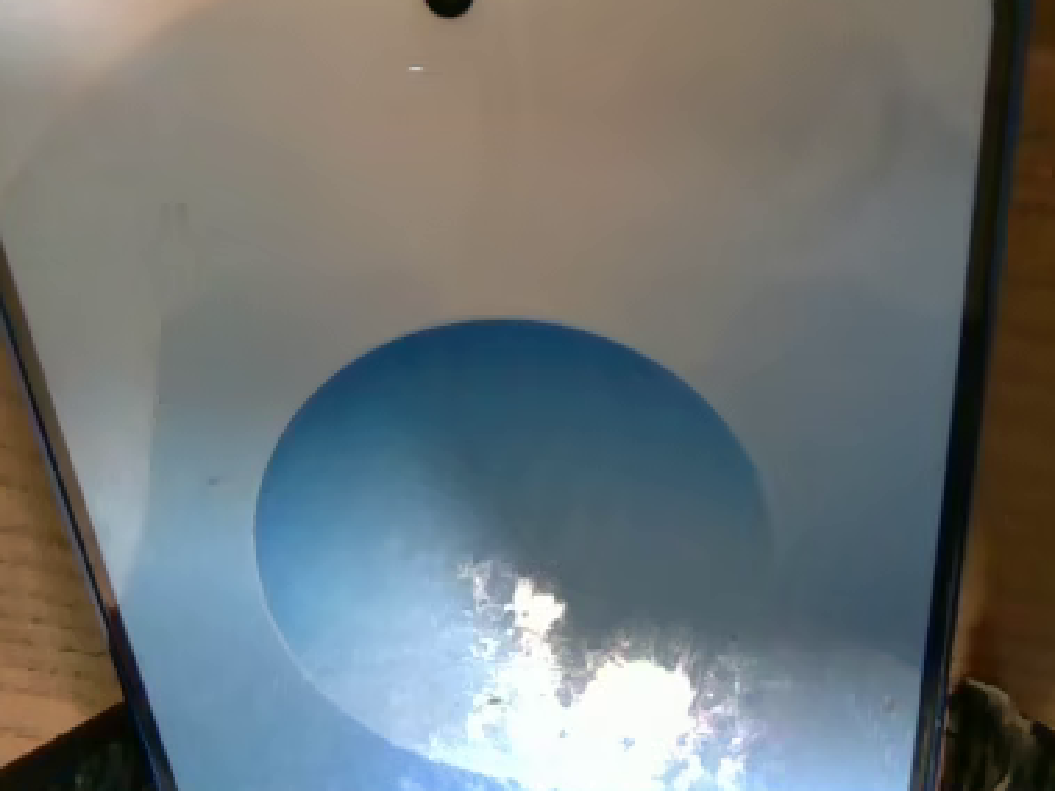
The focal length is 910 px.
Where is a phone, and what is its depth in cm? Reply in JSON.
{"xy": [485, 226], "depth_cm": 7.0}
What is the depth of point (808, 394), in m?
0.075
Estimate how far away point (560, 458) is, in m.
0.076
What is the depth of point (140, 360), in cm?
7.5
